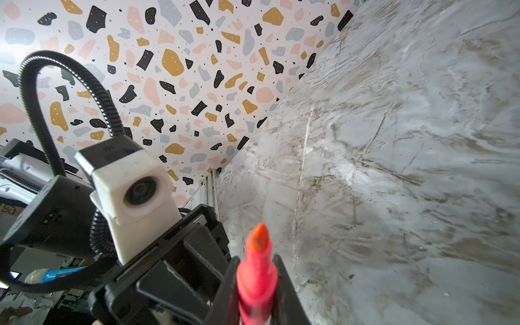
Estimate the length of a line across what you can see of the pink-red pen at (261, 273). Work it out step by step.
Physical size ~ 1.4 cm
Opposite edges: (236, 273), (277, 273)
Size in the image = 277 - 236 = 41 px
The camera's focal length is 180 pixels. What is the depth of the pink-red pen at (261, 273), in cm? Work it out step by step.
Distance from the camera = focal length * physical size / size in the image = 180 * 1.4 / 41 = 6.1 cm
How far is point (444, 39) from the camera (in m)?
0.278
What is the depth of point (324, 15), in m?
0.566
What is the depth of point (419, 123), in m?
0.242
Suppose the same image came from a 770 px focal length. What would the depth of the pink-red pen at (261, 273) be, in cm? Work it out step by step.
Distance from the camera = focal length * physical size / size in the image = 770 * 1.4 / 41 = 26.3 cm
